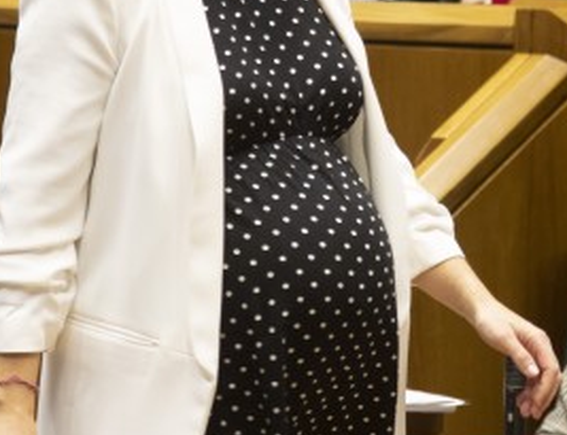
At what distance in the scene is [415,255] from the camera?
10.5 ft

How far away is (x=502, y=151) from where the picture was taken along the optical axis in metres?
4.82

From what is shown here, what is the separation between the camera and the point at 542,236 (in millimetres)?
4918

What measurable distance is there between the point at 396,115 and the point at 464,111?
32 centimetres

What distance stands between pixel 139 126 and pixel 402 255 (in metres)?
0.27

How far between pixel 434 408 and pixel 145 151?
141 cm

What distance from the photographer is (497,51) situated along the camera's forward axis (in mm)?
5107

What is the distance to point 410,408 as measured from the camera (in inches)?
167

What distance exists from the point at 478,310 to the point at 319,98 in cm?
21

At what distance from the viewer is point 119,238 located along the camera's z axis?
9.43ft

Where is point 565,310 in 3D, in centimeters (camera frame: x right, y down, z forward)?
(28, 9, 495)

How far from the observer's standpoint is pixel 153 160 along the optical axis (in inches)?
113

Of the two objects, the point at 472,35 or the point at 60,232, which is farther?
the point at 472,35

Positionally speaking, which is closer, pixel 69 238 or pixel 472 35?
pixel 69 238

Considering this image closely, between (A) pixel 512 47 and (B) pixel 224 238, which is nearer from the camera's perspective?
(B) pixel 224 238

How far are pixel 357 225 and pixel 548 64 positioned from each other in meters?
1.97

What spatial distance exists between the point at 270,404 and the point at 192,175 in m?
0.15

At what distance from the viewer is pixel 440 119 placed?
5.17 m

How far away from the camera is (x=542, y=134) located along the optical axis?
492cm

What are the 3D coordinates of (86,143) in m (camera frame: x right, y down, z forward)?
(-0.11, -0.04, 2.87)

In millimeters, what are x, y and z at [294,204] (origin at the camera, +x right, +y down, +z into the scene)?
(6, -8, 2958)
